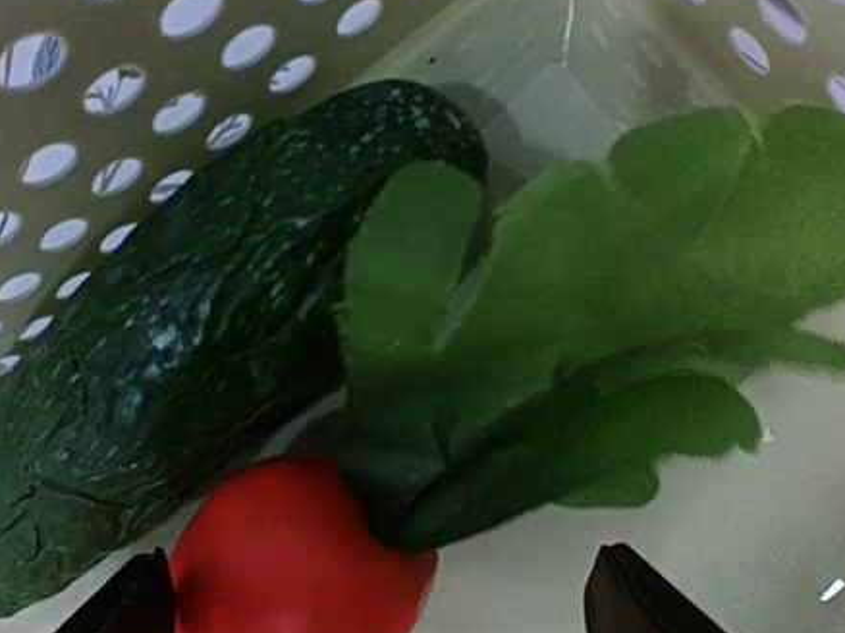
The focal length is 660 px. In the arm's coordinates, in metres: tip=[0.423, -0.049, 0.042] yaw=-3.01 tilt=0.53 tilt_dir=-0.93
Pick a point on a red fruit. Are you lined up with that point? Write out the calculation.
Red fruit: at (298, 605)
Going straight down, the gripper lands at: (379, 585)
Gap right in the image ~ -0.011 m
Gap up in the image ~ -0.002 m
Image right, in the arm's axes = (cos(yaw), sin(yaw)) = (cos(-3.01), sin(-3.01)) = (-0.991, -0.131)
Image up, in the arm's axes = (-sin(yaw), cos(yaw)) = (0.131, -0.991)
Move = gap right * image right + gap up * image up = -0.011 * (-0.991, -0.131) + (-0.002) * (0.131, -0.991) = (0.011, 0.003) m
Goal = tip + move = (0.423, -0.049) + (0.011, 0.003) = (0.434, -0.046) m
Distance to move = sqrt(0.011**2 + 0.003**2) = 0.011 m
Lined up (within 0.02 m)? 0.011 < 0.02, so yes
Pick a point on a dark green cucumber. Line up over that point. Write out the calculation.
Dark green cucumber: at (199, 340)
Going straight down, the gripper lands at: (379, 585)
Gap right in the image ~ -0.024 m
Gap up in the image ~ 0.039 m
Image right, in the arm's axes = (cos(yaw), sin(yaw)) = (cos(-3.01), sin(-3.01)) = (-0.991, -0.131)
Image up, in the arm's axes = (-sin(yaw), cos(yaw)) = (0.131, -0.991)
Move = gap right * image right + gap up * image up = -0.024 * (-0.991, -0.131) + 0.039 * (0.131, -0.991) = (0.029, -0.036) m
Goal = tip + move = (0.423, -0.049) + (0.029, -0.036) = (0.452, -0.085) m
Distance to move = sqrt(0.029**2 + (-0.036)**2) = 0.046 m
Lined up before moving (within 0.02 m)? 0.046 >= 0.02, so no
